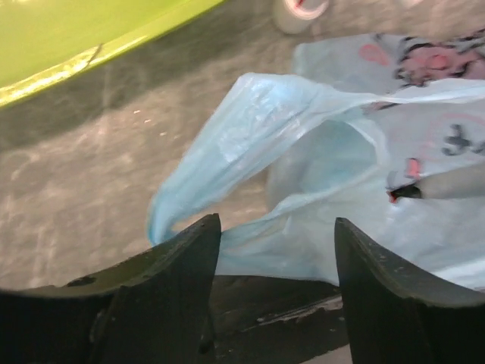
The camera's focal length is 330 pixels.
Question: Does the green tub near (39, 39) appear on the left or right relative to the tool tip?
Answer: left

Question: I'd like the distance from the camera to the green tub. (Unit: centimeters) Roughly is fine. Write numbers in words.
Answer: twenty-four centimetres

